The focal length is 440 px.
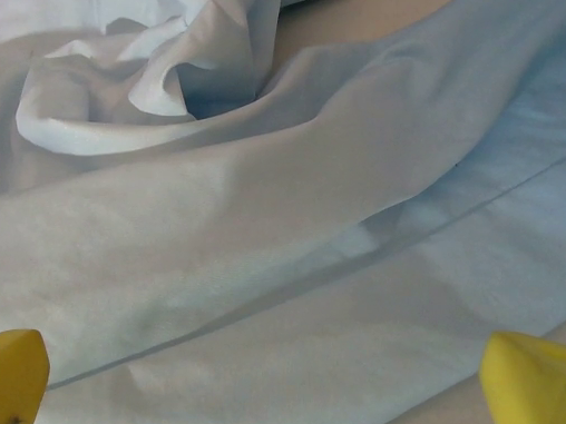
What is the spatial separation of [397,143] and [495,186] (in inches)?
1.65

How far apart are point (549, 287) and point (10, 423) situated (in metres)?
0.170

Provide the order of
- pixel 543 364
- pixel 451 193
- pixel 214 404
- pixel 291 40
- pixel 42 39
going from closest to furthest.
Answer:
pixel 543 364 < pixel 214 404 < pixel 451 193 < pixel 42 39 < pixel 291 40

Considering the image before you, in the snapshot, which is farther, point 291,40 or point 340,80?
point 291,40

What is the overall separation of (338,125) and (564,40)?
117mm

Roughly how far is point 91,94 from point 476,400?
0.624ft

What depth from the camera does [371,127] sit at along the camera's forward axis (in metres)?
0.175

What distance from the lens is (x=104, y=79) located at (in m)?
0.192

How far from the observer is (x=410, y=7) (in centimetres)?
28.1

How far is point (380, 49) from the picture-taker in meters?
0.195

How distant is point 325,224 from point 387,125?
0.051 m

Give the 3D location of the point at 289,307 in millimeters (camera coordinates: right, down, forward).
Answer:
(2, 36, 164)

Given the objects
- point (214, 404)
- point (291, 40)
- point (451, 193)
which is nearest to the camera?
point (214, 404)

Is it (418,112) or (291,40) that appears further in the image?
(291,40)

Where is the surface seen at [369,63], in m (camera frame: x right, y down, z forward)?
(0.037, -0.064, 0.189)

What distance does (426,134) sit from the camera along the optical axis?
0.179 m

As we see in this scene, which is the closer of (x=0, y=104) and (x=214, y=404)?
(x=214, y=404)

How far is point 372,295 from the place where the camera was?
0.168 meters

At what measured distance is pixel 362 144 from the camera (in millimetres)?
172

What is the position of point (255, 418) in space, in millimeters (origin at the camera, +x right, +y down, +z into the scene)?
(-9, 69, 148)

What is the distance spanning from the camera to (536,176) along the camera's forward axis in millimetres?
178

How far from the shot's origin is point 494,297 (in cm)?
16.4

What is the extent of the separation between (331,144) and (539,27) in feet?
0.391
